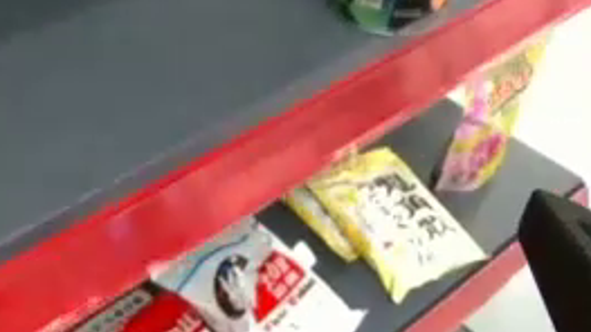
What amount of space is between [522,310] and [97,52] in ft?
4.32

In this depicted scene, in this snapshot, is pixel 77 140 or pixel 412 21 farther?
pixel 412 21

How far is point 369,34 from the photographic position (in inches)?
16.62

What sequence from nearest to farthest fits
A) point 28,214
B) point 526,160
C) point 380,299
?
point 28,214
point 380,299
point 526,160

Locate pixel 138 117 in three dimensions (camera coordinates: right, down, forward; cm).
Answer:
(-7.8, -2.4, 36.4)

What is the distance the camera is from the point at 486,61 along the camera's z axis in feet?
1.54

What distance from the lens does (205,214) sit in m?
0.35

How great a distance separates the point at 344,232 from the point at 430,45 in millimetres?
446

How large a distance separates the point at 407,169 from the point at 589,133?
1.18 metres

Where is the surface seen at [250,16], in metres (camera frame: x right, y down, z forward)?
(-0.027, -0.085, 0.437)

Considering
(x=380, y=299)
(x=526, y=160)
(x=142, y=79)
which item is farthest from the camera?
(x=526, y=160)

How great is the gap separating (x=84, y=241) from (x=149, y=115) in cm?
8.2

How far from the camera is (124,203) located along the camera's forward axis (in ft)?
1.04

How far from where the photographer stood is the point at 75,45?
41.1cm

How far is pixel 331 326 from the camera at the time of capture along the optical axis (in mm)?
754

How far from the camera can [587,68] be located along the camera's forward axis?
214.7cm

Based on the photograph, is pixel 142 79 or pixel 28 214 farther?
pixel 142 79

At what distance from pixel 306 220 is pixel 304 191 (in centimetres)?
3.5

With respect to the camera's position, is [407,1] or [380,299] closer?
[407,1]

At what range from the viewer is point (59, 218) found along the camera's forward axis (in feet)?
1.01

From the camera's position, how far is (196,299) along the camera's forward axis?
2.348 feet

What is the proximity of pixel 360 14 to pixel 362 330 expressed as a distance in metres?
0.42

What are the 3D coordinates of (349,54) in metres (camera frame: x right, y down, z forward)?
(0.027, -0.058, 0.407)
